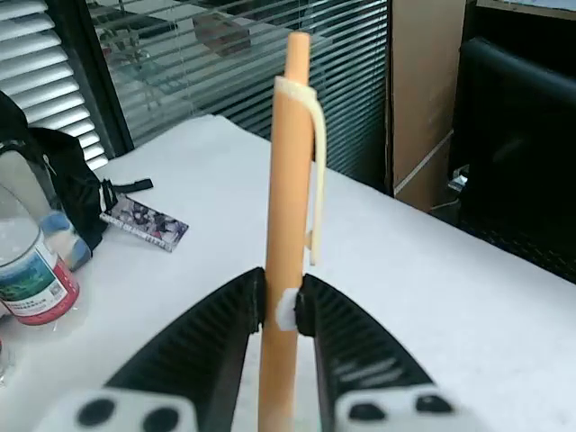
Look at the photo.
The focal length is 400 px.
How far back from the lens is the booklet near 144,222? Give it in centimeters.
53.5 cm

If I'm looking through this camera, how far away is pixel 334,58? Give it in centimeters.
108.5 cm

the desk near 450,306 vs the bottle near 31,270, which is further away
the desk

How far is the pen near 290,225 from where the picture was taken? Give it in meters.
0.125 m

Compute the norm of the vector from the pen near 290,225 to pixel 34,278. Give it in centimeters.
34.0 cm

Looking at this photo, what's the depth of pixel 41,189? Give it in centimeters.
42.5 cm

